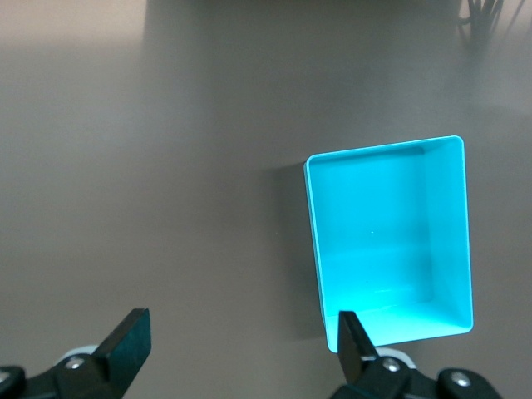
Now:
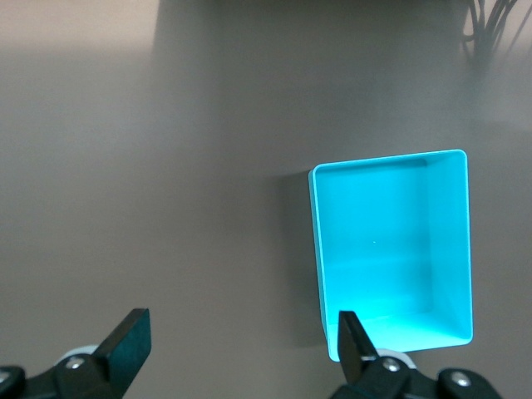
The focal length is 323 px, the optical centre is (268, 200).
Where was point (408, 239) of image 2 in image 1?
[406, 229]
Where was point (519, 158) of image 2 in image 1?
[519, 143]
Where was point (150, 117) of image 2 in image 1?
[142, 113]
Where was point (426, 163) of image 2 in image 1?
[423, 151]
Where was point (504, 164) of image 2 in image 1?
[504, 149]
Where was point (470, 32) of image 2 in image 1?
[466, 15]
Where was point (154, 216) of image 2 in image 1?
[149, 212]
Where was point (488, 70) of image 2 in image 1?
[485, 53]
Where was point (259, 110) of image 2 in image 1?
[252, 102]
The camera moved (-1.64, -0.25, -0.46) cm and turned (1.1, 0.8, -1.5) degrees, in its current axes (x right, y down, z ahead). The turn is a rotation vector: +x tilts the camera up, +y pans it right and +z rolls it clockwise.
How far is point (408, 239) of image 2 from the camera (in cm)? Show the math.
Match in image 1: (406, 229)
Lens distortion: small
With the camera's turn undone = (406, 229) rotated by (-1.1, -0.8, 1.5) degrees = (400, 239)
Parallax in x = 400 - 408 = -8 px, too small to triangulate
Depth ≈ 59.4 cm
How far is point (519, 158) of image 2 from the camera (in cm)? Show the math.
Match in image 1: (519, 143)
Lens distortion: small
With the camera's turn undone = (519, 143) rotated by (-1.1, -0.8, 1.5) degrees = (512, 156)
Parallax in x = 512 - 519 = -7 px, too small to triangulate
Depth ≈ 58.7 cm
